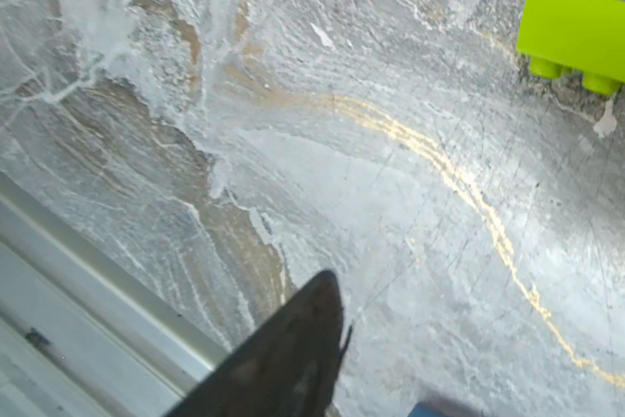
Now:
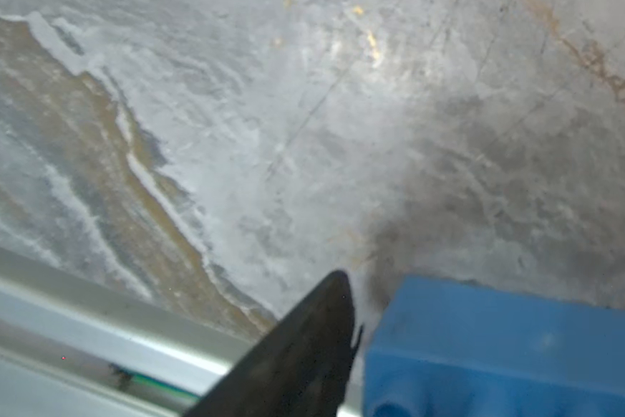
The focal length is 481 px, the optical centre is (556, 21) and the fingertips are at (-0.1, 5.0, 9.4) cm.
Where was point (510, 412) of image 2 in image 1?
out of view
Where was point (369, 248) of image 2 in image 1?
[398, 382]
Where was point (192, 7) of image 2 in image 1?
[330, 221]
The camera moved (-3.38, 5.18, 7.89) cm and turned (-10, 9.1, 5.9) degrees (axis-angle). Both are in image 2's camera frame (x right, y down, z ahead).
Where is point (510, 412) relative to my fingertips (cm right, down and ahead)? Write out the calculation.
Same point in image 1: out of view, so can't triangulate
Depth by eye ~ 8.1 cm
Right of the camera ~ -0.8 cm
Down from the camera ~ 6.1 cm
From the fingertips = (right, down, depth) - fingertips = (-0.8, 6.1, 8.1) - (-0.1, 5.0, 9.4) = (-0.7, 1.1, -1.3) cm
Between the fingers? yes
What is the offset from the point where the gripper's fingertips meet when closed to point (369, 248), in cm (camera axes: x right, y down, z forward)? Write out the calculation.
Same point in image 1: (398, 382)
Lens distortion: small, but non-square pixels can throw off triangulation
Depth by eye ~ 10.2 cm
Right of the camera ~ -3.9 cm
Down from the camera ~ 4.5 cm
From the fingertips = (right, down, depth) - fingertips = (-3.9, 4.5, 10.2) - (-0.1, 5.0, 9.4) = (-3.8, -0.5, 0.8) cm
Between the fingers? maybe
